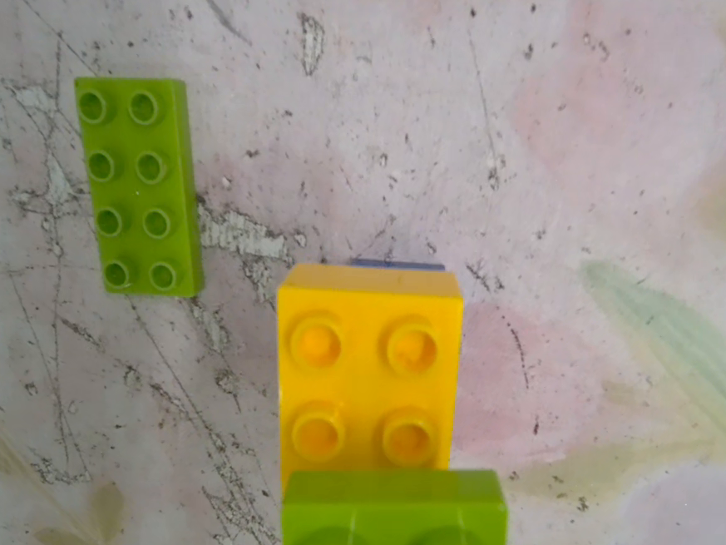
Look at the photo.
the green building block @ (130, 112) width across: 34 mm
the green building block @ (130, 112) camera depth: 168 mm
